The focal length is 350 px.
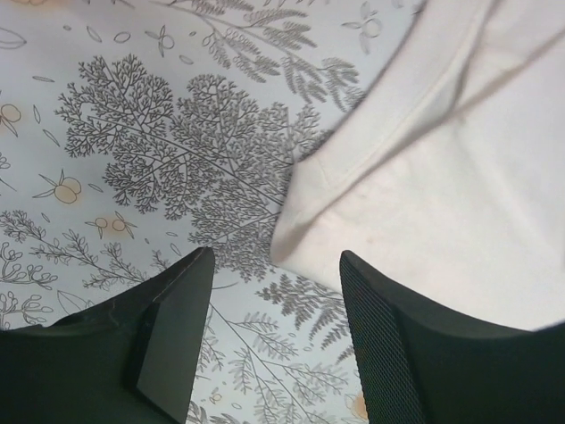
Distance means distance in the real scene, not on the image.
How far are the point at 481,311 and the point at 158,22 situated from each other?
0.26m

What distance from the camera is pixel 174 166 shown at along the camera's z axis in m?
0.18

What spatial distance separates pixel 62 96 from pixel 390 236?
0.19 m

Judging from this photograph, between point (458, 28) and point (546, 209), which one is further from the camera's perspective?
point (546, 209)

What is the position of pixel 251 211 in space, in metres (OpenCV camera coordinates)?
(-0.017, 0.000, 0.194)

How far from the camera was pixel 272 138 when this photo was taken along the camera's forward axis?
0.18 metres

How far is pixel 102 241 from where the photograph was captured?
0.19m

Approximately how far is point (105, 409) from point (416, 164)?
18.1cm

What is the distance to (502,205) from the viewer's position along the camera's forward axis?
0.695 ft

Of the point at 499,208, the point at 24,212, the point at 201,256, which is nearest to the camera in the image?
the point at 201,256

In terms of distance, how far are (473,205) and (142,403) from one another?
0.664 ft

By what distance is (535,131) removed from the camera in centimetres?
19.7

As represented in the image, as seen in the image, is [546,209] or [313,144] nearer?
[313,144]

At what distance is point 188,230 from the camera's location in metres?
0.19

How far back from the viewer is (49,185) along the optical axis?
0.577 feet

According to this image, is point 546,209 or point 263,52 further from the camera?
point 546,209

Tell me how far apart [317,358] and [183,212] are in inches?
5.35

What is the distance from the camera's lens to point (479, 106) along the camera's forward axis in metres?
0.19

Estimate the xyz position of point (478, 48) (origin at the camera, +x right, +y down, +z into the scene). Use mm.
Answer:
(99, -83, 177)

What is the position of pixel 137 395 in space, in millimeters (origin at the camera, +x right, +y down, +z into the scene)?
(-31, 39, 73)

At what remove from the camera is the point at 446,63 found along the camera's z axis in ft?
0.58

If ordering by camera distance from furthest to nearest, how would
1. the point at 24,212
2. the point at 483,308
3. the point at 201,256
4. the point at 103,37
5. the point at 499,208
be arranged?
the point at 483,308, the point at 499,208, the point at 24,212, the point at 103,37, the point at 201,256

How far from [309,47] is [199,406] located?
239 mm
